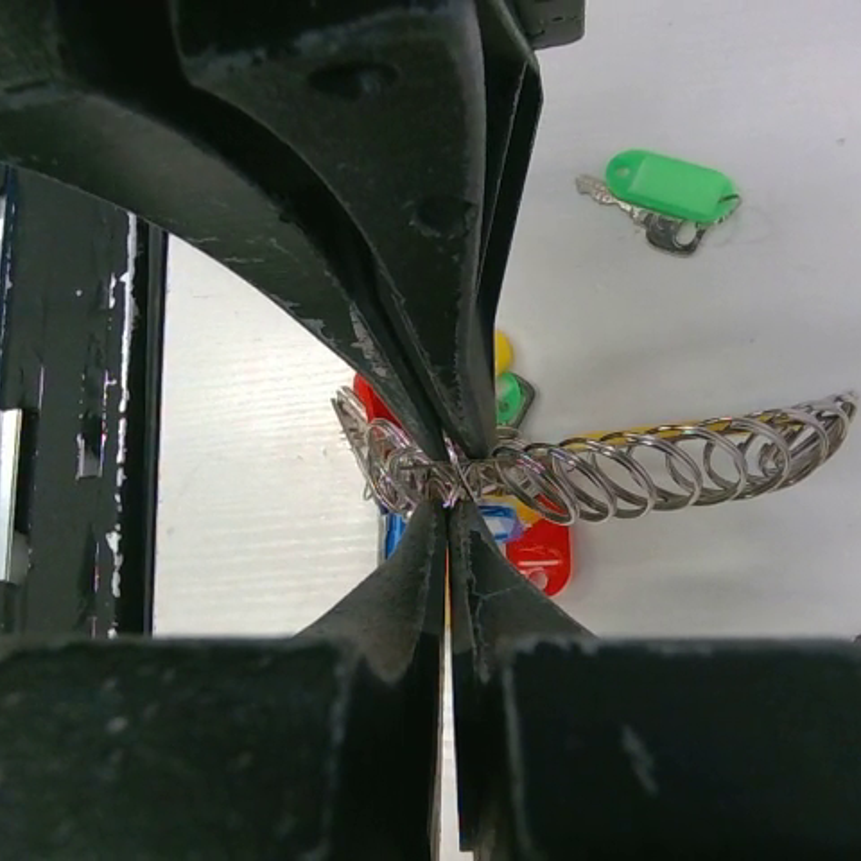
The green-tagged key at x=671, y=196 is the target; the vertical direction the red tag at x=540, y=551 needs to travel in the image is up.
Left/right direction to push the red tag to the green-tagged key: right.
